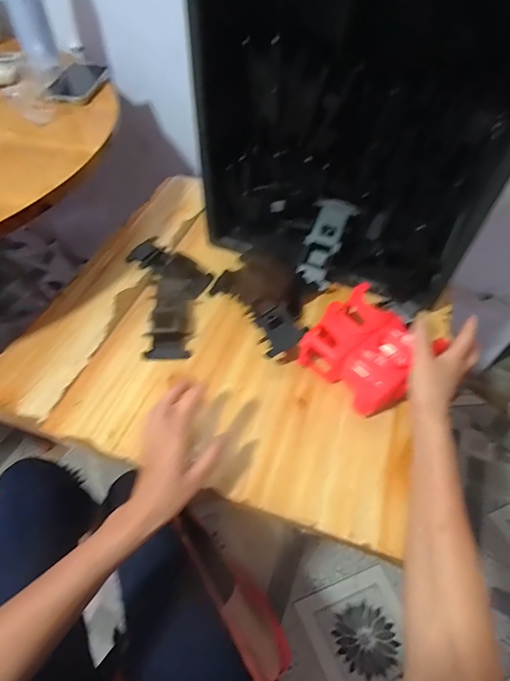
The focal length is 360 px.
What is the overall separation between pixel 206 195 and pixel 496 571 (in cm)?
105.6

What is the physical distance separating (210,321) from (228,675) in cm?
46.6

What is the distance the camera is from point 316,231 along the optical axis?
0.629 m

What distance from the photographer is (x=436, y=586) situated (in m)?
0.316

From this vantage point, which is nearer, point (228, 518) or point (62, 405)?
point (62, 405)

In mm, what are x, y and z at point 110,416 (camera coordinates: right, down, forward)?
(-196, 104, 495)

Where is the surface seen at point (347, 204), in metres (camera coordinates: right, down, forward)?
(0.157, -0.232, 0.623)

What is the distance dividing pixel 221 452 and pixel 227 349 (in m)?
0.164

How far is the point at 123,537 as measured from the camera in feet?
1.159

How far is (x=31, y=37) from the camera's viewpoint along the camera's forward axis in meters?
0.721

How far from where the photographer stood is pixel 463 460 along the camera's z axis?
1.013 meters

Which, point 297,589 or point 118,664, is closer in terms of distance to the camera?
point 118,664

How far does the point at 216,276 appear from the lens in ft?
2.176

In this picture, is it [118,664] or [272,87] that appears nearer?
[118,664]

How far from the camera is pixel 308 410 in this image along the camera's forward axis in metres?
0.507

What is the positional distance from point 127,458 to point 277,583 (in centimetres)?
59.3

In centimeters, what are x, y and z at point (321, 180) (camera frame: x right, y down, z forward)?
(11.4, -27.5, 62.6)

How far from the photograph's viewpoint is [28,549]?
20.79 inches

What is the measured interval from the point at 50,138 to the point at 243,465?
0.633m

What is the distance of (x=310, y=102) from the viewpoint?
0.556 metres

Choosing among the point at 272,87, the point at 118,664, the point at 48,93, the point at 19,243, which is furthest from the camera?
the point at 19,243

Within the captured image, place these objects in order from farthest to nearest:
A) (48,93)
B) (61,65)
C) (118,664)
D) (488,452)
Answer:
(488,452) → (61,65) → (48,93) → (118,664)

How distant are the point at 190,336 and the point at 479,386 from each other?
3.158 ft
